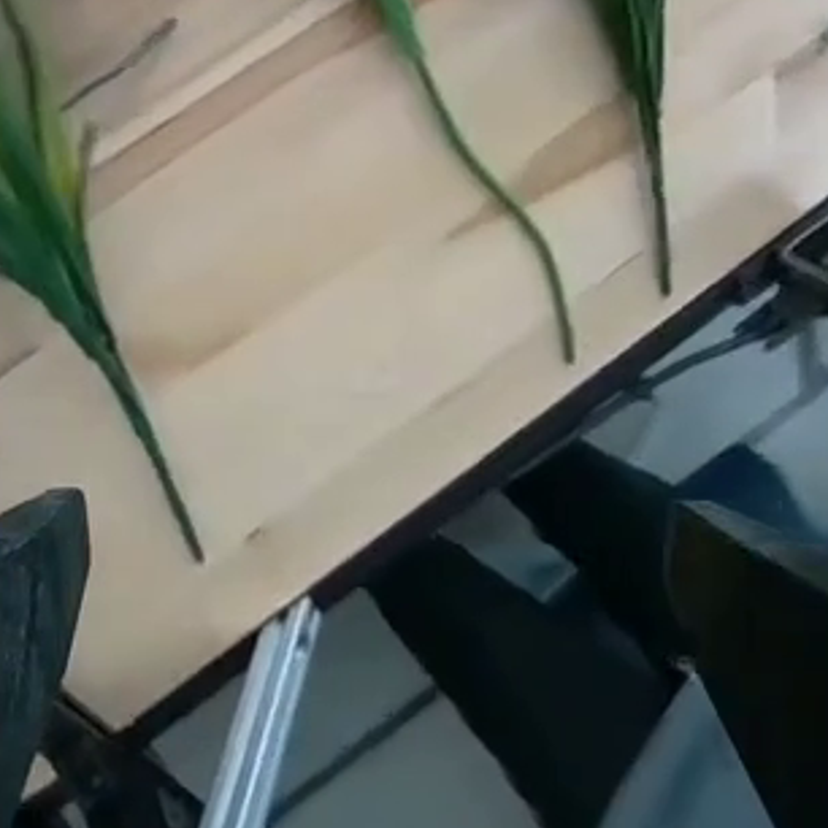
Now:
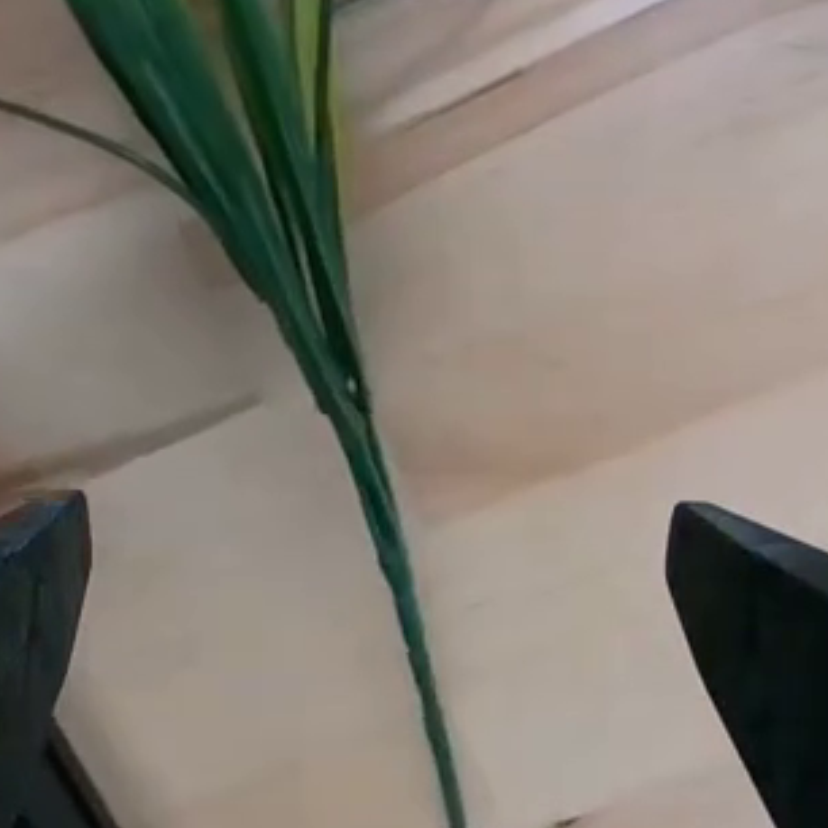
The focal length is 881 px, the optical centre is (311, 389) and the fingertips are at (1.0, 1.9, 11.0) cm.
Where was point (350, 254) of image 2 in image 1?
[93, 260]
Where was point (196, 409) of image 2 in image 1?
out of view
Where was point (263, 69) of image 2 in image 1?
[36, 184]
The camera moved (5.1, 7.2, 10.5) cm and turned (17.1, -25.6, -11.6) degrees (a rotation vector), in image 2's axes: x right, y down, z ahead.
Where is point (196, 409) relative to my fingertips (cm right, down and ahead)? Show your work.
Match in image 1: out of view, so can't triangulate
Depth ≈ 20.4 cm
Right of the camera = (x - centre x) * depth / focal length = (196 - 311) * 20.4 / 881 = -2.7 cm
Down from the camera = (y - centre y) * depth / focal length = (409 - 389) * 20.4 / 881 = 0.5 cm
From the fingertips = (right, down, depth) - fingertips = (-2.7, 0.5, 20.4) - (1.0, 1.9, 11.0) = (-3.7, -1.4, 9.4) cm
Is that point where the fingertips would close? no
